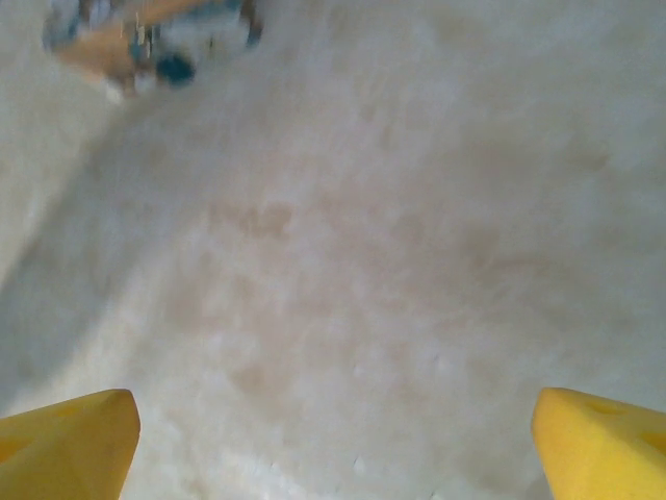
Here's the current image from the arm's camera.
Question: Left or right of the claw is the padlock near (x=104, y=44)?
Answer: Left.

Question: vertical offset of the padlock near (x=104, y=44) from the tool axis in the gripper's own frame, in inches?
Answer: Up: 3 in.

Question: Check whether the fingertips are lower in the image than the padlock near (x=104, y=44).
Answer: Yes.

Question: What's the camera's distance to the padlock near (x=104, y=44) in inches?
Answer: 13 in.

